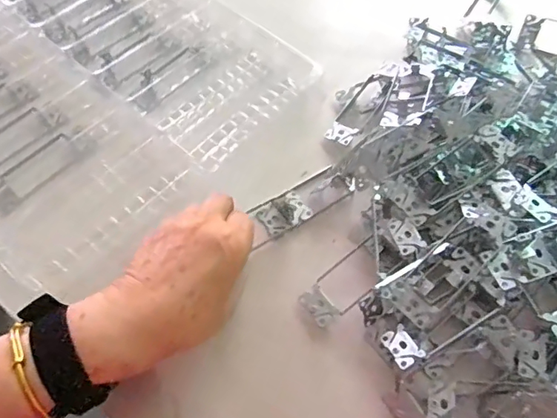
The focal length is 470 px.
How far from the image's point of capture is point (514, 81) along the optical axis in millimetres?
481

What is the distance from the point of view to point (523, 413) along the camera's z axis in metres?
0.318

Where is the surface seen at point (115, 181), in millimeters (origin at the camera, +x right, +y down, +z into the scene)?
(-154, -26, 453)

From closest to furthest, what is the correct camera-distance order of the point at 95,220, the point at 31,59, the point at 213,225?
the point at 213,225 → the point at 95,220 → the point at 31,59

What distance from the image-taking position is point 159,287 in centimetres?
30.4

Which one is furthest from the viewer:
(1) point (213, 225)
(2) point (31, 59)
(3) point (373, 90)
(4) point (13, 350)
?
(2) point (31, 59)

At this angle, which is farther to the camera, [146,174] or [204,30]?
[204,30]

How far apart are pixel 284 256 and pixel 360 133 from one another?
144mm

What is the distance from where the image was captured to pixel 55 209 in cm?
44.2

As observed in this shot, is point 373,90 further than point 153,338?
Yes

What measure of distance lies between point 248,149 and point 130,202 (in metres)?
0.123

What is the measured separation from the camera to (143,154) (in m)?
0.461

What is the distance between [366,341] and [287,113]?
24.1 centimetres

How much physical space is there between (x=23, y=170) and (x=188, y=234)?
0.772 ft

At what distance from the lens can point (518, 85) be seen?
0.480m

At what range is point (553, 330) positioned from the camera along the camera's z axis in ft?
1.066

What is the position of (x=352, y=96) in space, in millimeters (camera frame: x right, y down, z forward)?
(77, -117, 488)

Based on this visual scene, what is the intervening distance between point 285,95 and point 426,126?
15.4 centimetres

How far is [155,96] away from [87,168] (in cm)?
10.0

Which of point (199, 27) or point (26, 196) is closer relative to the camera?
point (26, 196)

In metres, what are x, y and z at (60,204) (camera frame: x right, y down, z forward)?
(-0.201, -0.004, 0.445)

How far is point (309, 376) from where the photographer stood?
36.6 cm

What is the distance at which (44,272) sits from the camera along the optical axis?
0.408 metres
